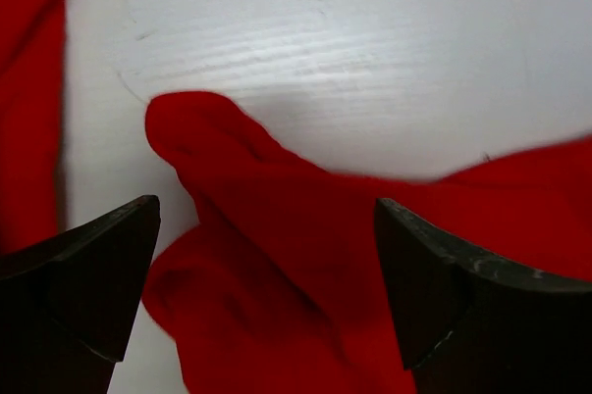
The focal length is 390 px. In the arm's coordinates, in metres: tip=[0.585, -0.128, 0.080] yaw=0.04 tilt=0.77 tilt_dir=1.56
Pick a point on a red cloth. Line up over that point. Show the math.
Red cloth: pixel (267, 295)
Spot straight below the gripper: (264, 185)
Gap right in the image ≈ 0.002 m
Gap up in the image ≈ -0.058 m
Image right, in the arm's axes = (cos(yaw), sin(yaw)) = (cos(0.04), sin(0.04)) = (0.999, 0.040)
Image up, in the arm's axes = (-sin(yaw), cos(yaw)) = (-0.040, 0.999)
Move = gap right * image right + gap up * image up = 0.002 * (0.999, 0.040) + (-0.058) * (-0.040, 0.999) = (0.004, -0.058) m
Goal = tip + move = (0.585, -0.128) + (0.004, -0.058) = (0.589, -0.186) m
Length of the move = sqrt(0.004^2 + (-0.058)^2) = 0.058 m
Lined up before the move (within 0.02 m)? 0.058 >= 0.02, so no
